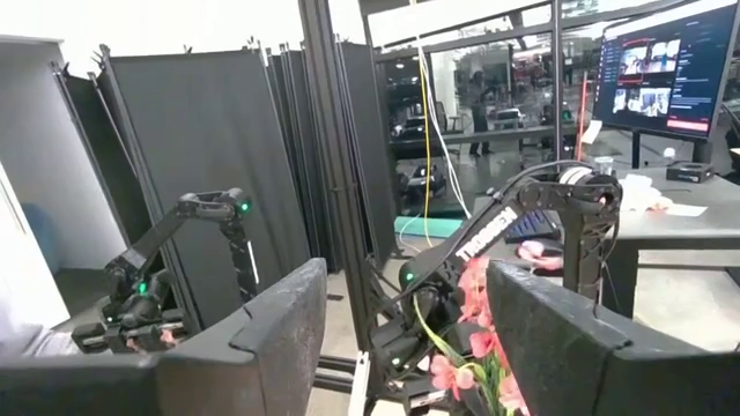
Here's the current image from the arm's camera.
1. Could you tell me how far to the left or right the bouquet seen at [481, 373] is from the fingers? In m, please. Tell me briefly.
About 0.109 m right.
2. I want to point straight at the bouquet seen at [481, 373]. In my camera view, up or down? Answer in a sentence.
Nudge it down.
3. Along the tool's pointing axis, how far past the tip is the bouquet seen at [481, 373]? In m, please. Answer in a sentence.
That'd be 0.239 m.
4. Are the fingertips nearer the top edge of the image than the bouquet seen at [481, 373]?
Yes.
